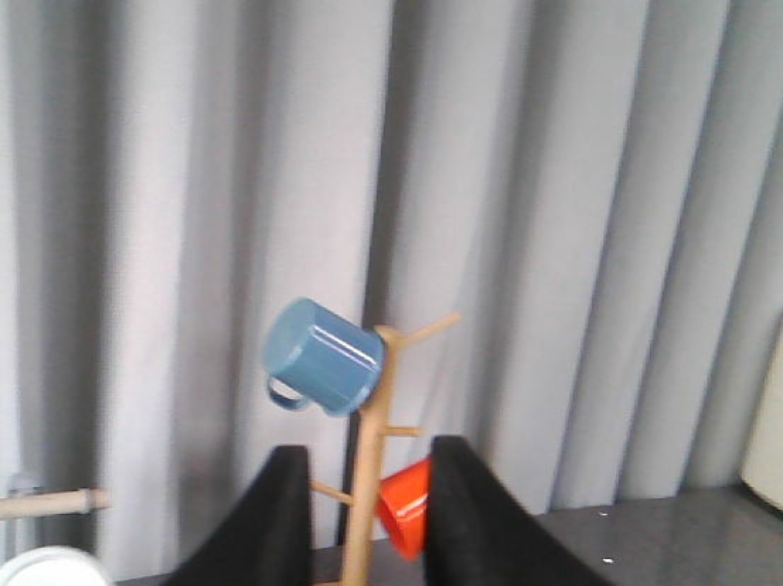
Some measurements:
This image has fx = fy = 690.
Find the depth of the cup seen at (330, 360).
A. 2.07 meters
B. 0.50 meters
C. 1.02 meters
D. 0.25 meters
B.
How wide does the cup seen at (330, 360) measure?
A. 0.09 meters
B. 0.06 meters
A.
